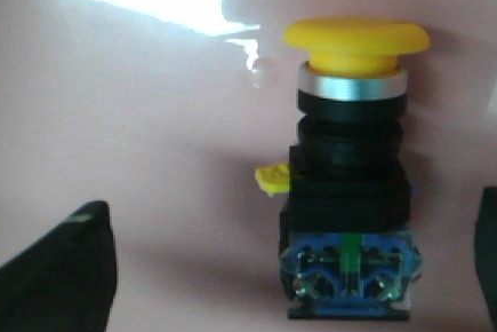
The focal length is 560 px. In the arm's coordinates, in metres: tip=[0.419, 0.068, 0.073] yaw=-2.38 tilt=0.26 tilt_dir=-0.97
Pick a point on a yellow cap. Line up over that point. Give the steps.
Yellow cap: at (347, 46)
Going straight down, the gripper lands at: (301, 199)
Gap right in the image ≈ 0.013 m
Gap up in the image ≈ 0.039 m
Image right, in the arm's axes = (cos(yaw), sin(yaw)) = (cos(-2.38), sin(-2.38)) = (-0.724, -0.690)
Image up, in the arm's axes = (-sin(yaw), cos(yaw)) = (0.690, -0.724)
Move = gap right · image right + gap up · image up = 0.013 · (-0.724, -0.690) + 0.039 · (0.690, -0.724) = (0.017, -0.037) m
Target = tip + move = (0.419, 0.068) + (0.017, -0.037) = (0.436, 0.031) m
Distance to move = √(0.017² + (-0.037)²) = 0.041 m
Lined up before the move (within 0.02 m)? 0.041 ≥ 0.02, so no
